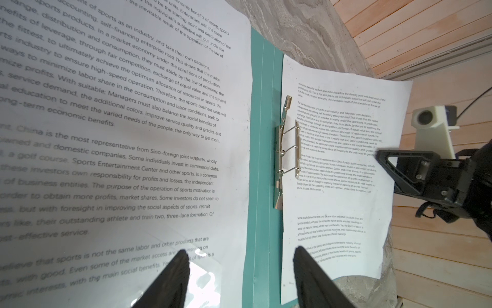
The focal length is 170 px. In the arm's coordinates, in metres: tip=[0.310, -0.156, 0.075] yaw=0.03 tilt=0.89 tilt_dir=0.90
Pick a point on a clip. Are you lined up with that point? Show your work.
Clip: at (279, 130)
Where the gripper would land if it went straight down: (192, 235)
Offset right in the picture ≈ 0.104 m
Offset up in the picture ≈ 0.102 m
Picture right, in the arm's axes = (cos(yaw), sin(yaw)) = (cos(0.03), sin(0.03)) = (1.000, 0.030)
Picture up, in the arm's axes = (-sin(yaw), cos(yaw)) = (-0.030, 1.000)
Move = offset right × picture right + offset up × picture up = 0.104 × (1.000, 0.030) + 0.102 × (-0.030, 1.000) = (0.101, 0.105) m
Target = tip + move = (0.310, -0.156) + (0.101, 0.105) = (0.411, -0.051) m
Length of the move = √(0.101² + 0.105²) = 0.146 m
Lined up (within 0.02 m)? 0.146 ≥ 0.02, so no
